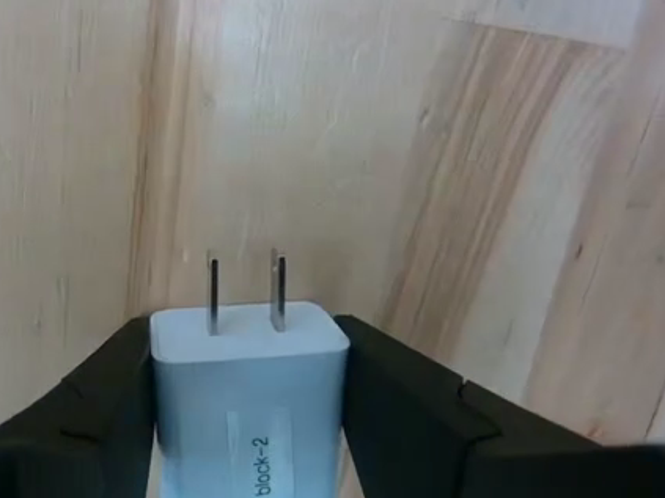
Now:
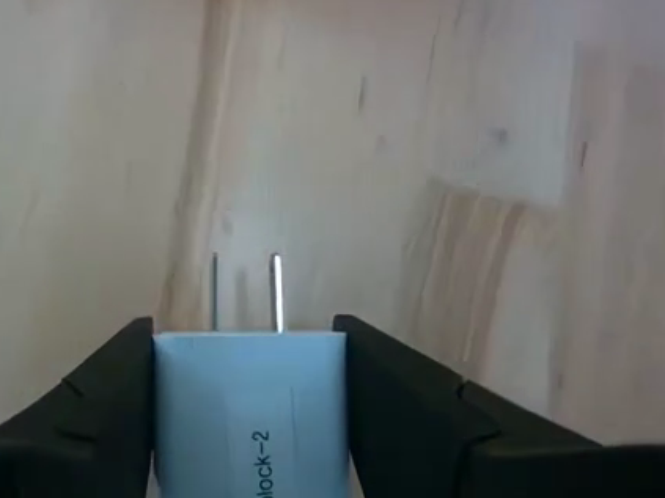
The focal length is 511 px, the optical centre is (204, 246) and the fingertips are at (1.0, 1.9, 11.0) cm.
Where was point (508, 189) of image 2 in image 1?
[566, 26]
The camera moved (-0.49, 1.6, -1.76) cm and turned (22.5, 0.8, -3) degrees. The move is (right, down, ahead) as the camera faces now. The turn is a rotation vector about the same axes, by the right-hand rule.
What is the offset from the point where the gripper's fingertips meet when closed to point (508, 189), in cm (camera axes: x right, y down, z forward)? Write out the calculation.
Match in image 1: (566, 26)
Lens distortion: small
Without the rotation = (566, 26) rotated by (-22.5, -0.8, 3) degrees = (534, 257)
Disparity in y = 257 − 189 = 68 px
Pixels from centre = 257 − 246 = 11 px
Depth = (focal length × move down − pixels from centre × move ahead) ÷ disparity = (511 × 1.6 − 11 × (-1.76)) ÷ 68 = (817.6 − (-19.36)) ÷ 68 = 836.96 ÷ 68 = 12.3 cm
Right of the camera = (x − centre x) × depth ÷ focal length = (508 − 204) × 12.3 ÷ 511 = 7.3 cm
Down from the camera = (y − centre y) × depth ÷ focal length = (189 − 246) × 12.3 ÷ 511 = -1.4 cm
Offset = (right, down, depth) − fingertips = (7.3, -1.4, 12.3) − (1.0, 1.9, 11.0) = (6.3, -3.3, 1.3) cm
Between the fingers? no
